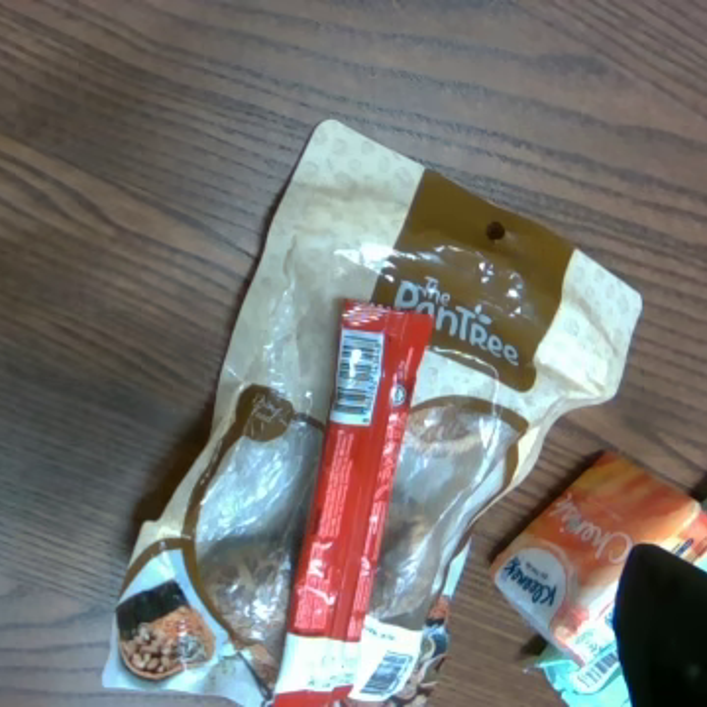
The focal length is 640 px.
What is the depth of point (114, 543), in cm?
26.0
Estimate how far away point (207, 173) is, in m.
0.234
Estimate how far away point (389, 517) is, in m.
0.242
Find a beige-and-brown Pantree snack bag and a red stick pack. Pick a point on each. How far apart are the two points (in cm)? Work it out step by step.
Beige-and-brown Pantree snack bag: at (387, 238), depth ≈ 23.0 cm
Red stick pack: at (381, 346), depth ≈ 22.1 cm
Difference in the image plane ≈ 3.9 cm
Depth difference = 23.0 - 22.1 = 0.9 cm
Straight-line distance = sqrt(difference in the image plane^2 + depth difference^2) = sqrt(3.9^2 + 0.9^2) = 4.0 cm
